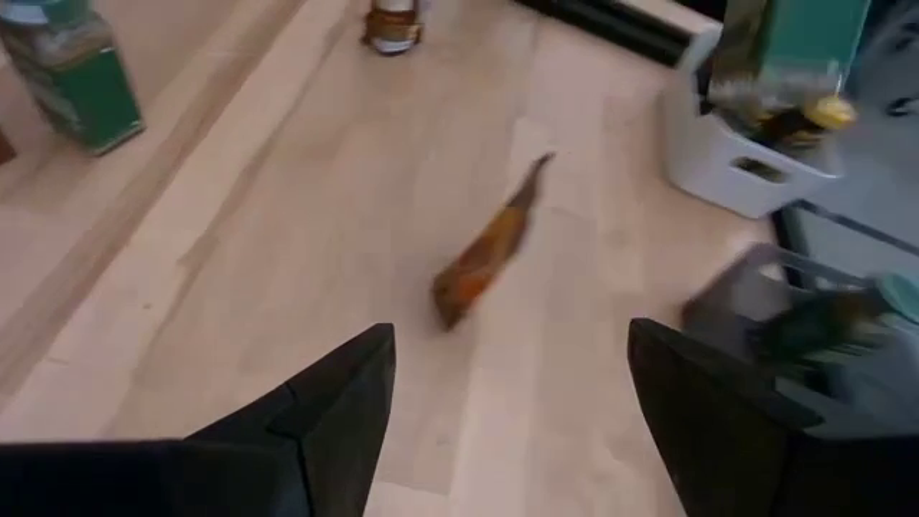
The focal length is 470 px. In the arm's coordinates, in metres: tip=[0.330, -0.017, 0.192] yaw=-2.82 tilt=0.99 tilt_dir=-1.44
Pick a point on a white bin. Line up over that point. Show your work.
White bin: pixel (707, 145)
Where the gripper would land: (381, 480)
Gap right in the image ~ 0.267 m
Gap up in the image ~ 0.293 m
Image right, in the arm's axes = (cos(yaw), sin(yaw)) = (cos(-2.82), sin(-2.82)) = (-0.949, -0.316)
Image up, in the arm's axes = (-sin(yaw), cos(yaw)) = (0.316, -0.949)
Move = gap right * image right + gap up * image up = 0.267 * (-0.949, -0.316) + 0.293 * (0.316, -0.949) = (-0.161, -0.362) m
Target = tip + move = (0.330, -0.017) + (-0.161, -0.362) = (0.169, -0.379) m
Length of the move = sqrt((-0.161)**2 + (-0.362)**2) = 0.396 m
Lined up before the move (within 0.02 m)? 0.396 >= 0.02, so no
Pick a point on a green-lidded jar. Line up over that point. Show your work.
Green-lidded jar: pixel (55, 35)
Where the gripper would land: (381, 480)
Gap right in the image ~ -0.209 m
Gap up in the image ~ 0.190 m
Image right, in the arm's axes = (cos(yaw), sin(yaw)) = (cos(-2.82), sin(-2.82)) = (-0.949, -0.316)
Image up, in the arm's axes = (-sin(yaw), cos(yaw)) = (0.316, -0.949)
Move = gap right * image right + gap up * image up = -0.209 * (-0.949, -0.316) + 0.190 * (0.316, -0.949) = (0.258, -0.114) m
Target = tip + move = (0.330, -0.017) + (0.258, -0.114) = (0.588, -0.131) m
Length of the move = sqrt(0.258**2 + (-0.114)**2) = 0.282 m
Lined up before the move (within 0.02 m)? 0.282 >= 0.02, so no
